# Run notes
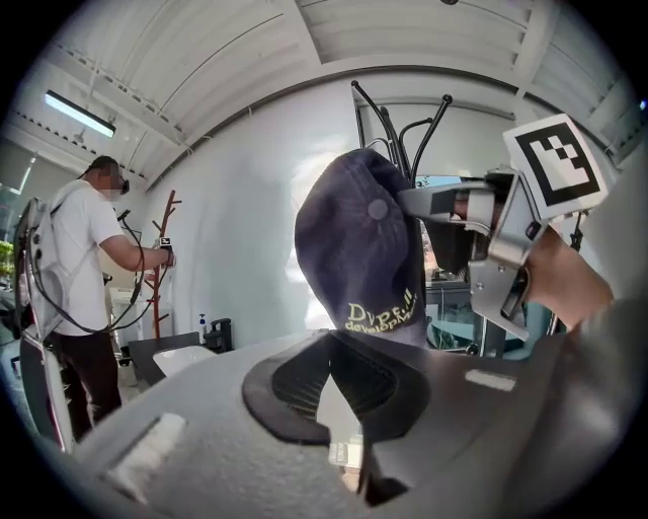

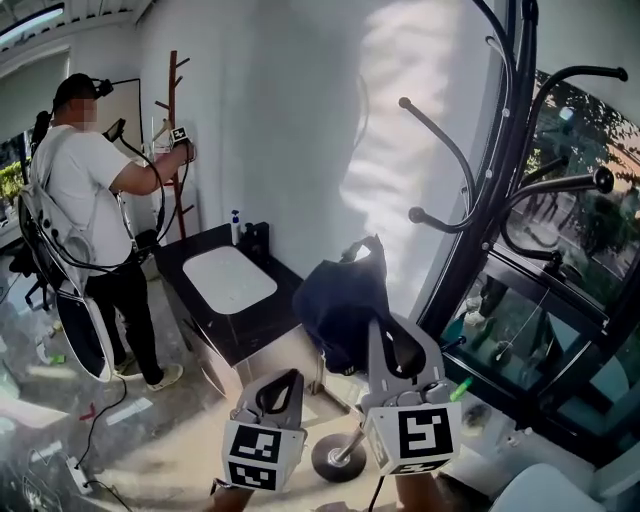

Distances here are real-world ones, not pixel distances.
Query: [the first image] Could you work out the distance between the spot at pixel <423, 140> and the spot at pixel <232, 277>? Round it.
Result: Around 95 centimetres.
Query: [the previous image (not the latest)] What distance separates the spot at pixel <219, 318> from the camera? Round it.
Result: Around 74 centimetres.
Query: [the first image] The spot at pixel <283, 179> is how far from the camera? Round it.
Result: Around 77 centimetres.
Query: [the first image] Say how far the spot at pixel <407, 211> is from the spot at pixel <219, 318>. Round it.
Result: Around 100 centimetres.
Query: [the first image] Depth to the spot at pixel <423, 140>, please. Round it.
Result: Around 25 centimetres.
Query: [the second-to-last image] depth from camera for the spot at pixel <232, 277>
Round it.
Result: Around 75 centimetres.
